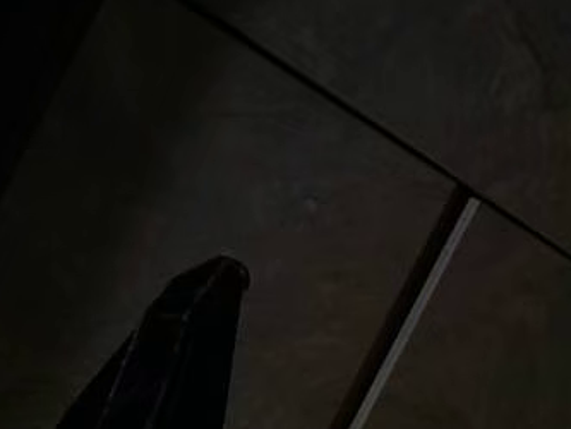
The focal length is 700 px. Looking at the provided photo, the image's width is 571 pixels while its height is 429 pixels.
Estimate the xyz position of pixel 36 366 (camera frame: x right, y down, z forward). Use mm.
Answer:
(-95, 59, 287)

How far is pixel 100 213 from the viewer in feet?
0.907

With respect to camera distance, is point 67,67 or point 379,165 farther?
point 379,165

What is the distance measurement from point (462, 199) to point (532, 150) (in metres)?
0.047

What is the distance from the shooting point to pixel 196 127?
0.920 ft

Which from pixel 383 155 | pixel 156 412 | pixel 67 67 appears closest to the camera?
pixel 156 412

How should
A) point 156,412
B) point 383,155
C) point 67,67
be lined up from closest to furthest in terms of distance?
point 156,412 → point 67,67 → point 383,155

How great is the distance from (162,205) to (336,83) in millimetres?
87

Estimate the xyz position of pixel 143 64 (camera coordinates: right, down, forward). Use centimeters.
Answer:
(-5.1, -5.5, 26.3)

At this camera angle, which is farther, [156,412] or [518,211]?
[518,211]

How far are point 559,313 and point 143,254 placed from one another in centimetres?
25.3

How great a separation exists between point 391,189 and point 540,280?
0.408 feet

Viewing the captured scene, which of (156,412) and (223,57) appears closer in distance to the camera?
(156,412)

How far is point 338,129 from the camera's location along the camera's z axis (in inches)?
12.03

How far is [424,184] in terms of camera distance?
334mm

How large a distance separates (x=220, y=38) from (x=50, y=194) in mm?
85

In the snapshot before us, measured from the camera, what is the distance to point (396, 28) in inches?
11.67

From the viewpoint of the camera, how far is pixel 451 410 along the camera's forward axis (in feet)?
1.288

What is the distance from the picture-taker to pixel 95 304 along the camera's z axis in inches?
11.33

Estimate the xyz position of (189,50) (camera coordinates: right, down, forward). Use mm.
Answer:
(-36, -61, 269)

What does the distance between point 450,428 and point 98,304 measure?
21.6cm

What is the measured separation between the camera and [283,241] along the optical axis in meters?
0.314

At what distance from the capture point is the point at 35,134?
0.840ft
